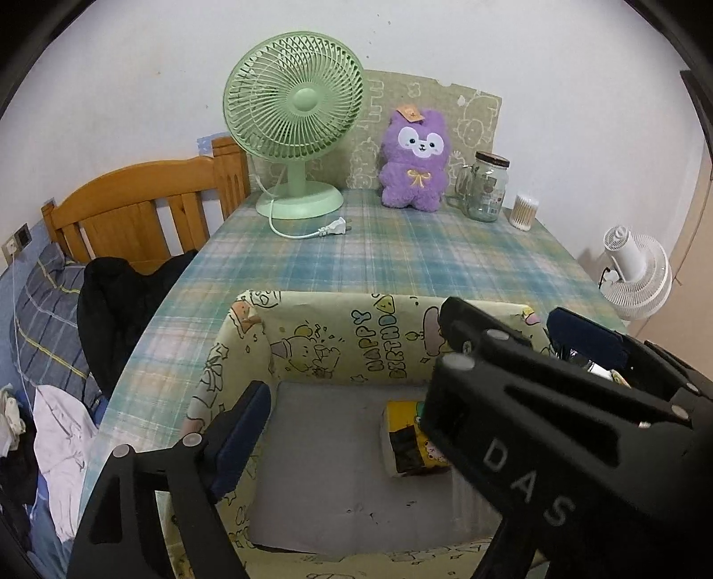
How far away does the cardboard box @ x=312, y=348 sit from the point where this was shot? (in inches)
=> 7.1 inches
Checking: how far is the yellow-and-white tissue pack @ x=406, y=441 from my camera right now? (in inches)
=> 6.2 inches
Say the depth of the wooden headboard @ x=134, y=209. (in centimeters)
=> 53.3 centimeters
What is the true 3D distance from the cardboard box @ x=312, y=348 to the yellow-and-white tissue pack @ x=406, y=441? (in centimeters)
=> 8.7 centimeters
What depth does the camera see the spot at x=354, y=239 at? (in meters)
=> 0.406 meters
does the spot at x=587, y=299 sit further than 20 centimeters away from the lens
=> Yes
